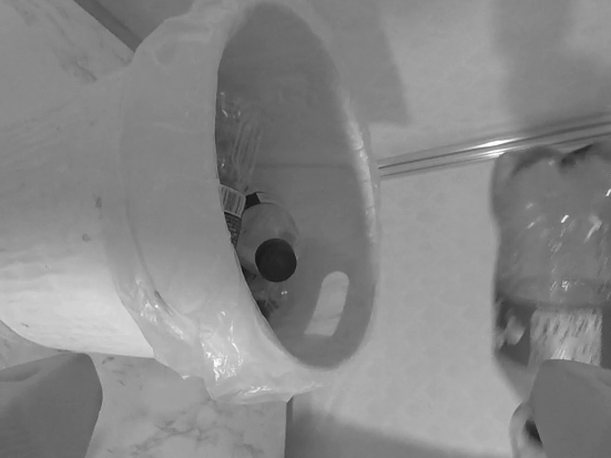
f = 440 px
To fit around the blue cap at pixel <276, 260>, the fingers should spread 0.031 m.
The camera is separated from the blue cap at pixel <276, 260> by 0.326 m.
